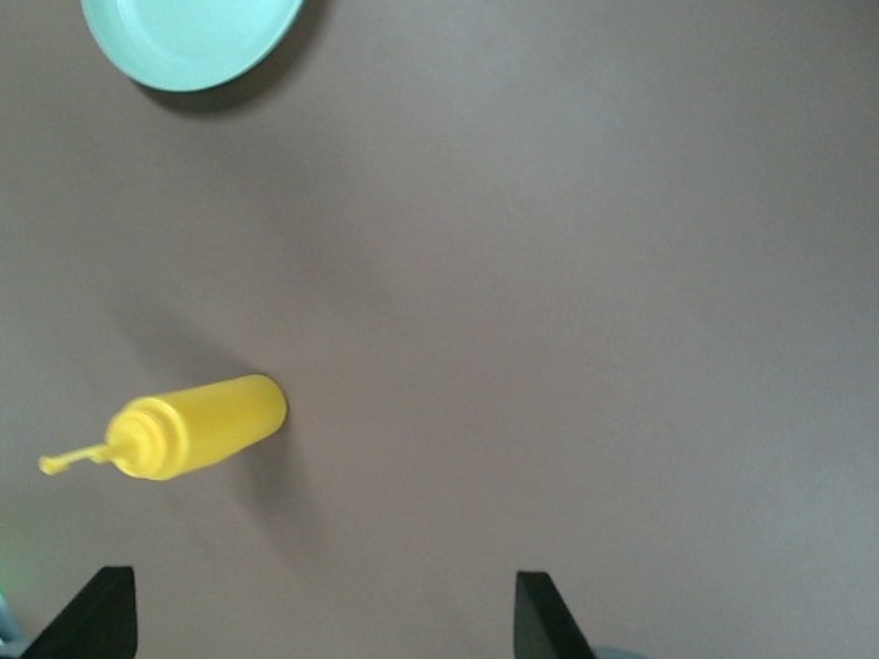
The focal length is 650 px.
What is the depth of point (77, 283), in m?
0.541
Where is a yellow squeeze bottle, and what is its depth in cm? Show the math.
Position in the image: (162, 437)
Opposite edges: (155, 396), (172, 476)
Size in pixels = √((172 − 155)² + (476 − 396)²) = 82 px
Physical size ≈ 4.5 cm
Distance = focal length × physical size / size in pixels = 650 × 4.5 / 82 = 35.7 cm
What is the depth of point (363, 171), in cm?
45.6
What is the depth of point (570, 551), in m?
0.425
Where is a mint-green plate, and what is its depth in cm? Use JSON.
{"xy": [186, 15], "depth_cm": 48.6}
